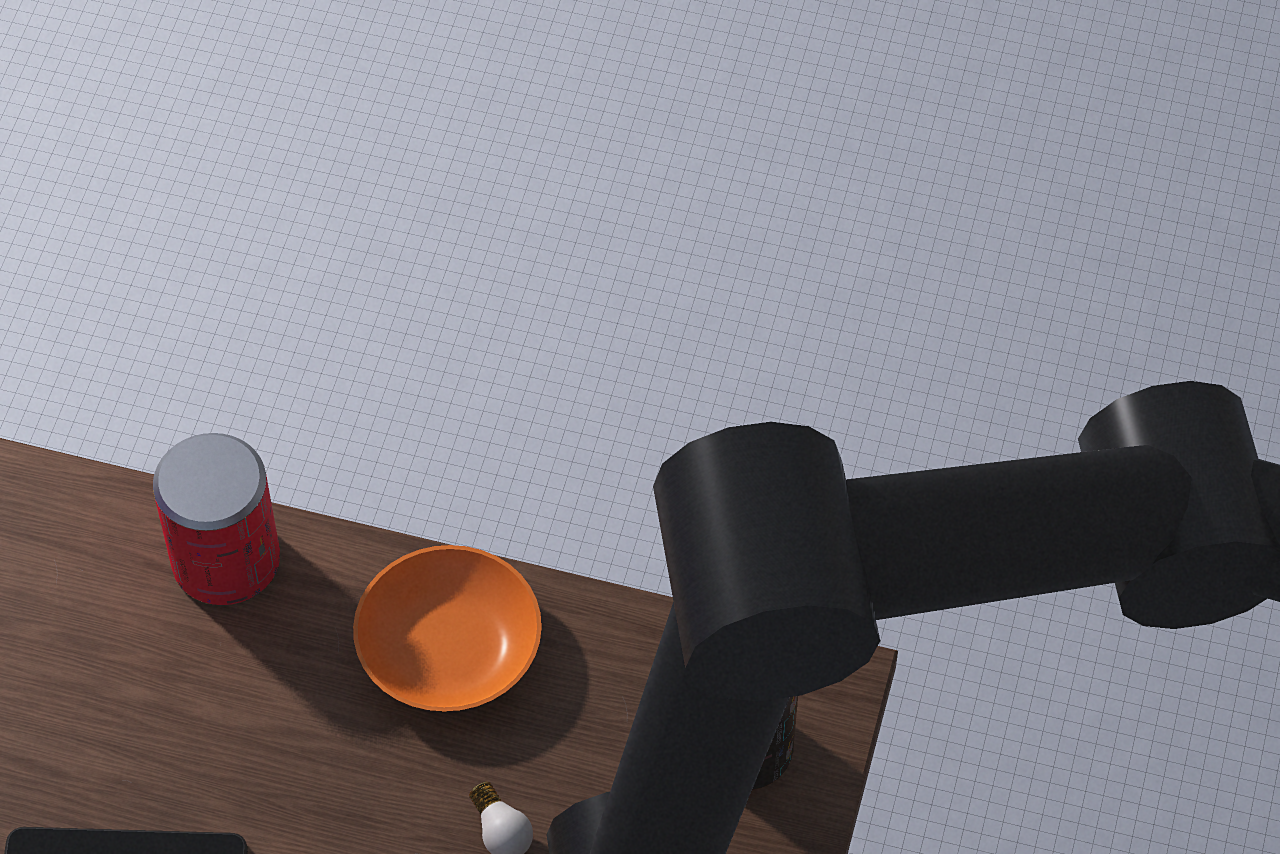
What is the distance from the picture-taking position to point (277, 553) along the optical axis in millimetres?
2296

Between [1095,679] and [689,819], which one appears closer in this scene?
[689,819]

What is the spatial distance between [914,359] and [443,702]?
122.8 cm

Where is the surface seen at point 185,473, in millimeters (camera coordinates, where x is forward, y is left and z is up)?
(2221, 297, -30)

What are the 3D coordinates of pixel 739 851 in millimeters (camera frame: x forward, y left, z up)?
(2201, -64, -275)

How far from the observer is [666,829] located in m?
1.92

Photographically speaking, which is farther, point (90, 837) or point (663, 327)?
point (663, 327)

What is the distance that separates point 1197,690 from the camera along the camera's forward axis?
10.442 ft

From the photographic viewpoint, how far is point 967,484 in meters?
1.81

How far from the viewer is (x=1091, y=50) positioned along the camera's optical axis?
357.8 cm

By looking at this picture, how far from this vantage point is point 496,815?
218.2 cm

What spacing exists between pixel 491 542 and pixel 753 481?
1.57 meters

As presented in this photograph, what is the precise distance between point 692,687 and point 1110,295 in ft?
5.60

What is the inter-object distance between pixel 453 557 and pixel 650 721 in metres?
0.46

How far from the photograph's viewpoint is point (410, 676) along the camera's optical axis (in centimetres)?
226.2

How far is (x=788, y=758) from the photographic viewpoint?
2216 mm

